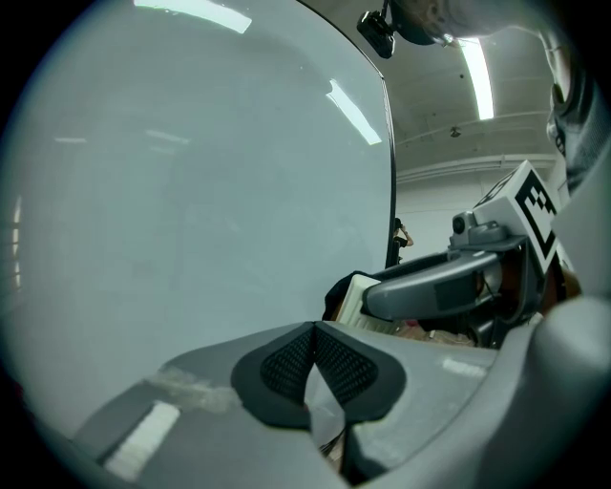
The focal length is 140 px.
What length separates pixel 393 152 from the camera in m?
0.27
